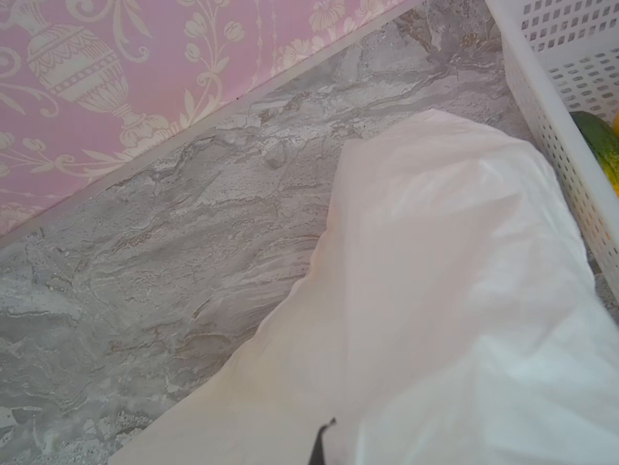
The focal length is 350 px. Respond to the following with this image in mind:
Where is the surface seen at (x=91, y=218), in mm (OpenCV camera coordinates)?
(-272, -16, 474)

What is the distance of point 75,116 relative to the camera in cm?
44.5

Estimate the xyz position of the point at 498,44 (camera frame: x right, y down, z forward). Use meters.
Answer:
(0.222, -0.204, 0.399)

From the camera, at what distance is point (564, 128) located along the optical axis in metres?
0.233

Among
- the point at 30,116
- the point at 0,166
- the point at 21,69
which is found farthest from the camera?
the point at 0,166

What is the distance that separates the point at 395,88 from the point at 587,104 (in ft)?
0.653

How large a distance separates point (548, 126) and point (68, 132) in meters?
0.515

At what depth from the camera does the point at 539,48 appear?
35.5cm

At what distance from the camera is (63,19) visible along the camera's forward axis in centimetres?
36.7

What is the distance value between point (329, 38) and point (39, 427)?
538 mm

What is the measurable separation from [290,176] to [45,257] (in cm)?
32.4

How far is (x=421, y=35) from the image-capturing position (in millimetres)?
436

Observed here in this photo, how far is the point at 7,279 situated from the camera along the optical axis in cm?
47.5

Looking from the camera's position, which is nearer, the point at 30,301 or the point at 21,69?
the point at 21,69

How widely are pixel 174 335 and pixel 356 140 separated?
0.277m

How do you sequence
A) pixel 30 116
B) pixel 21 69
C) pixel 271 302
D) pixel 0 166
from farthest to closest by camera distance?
pixel 0 166 > pixel 30 116 > pixel 21 69 > pixel 271 302

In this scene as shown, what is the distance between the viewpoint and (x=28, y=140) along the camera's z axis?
0.446m

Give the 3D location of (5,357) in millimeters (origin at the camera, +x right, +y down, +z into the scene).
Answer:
(-340, 132, 429)

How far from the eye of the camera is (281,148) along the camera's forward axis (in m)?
0.430

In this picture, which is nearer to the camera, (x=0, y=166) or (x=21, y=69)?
(x=21, y=69)

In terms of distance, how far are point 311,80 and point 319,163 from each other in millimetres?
119

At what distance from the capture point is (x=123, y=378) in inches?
14.78
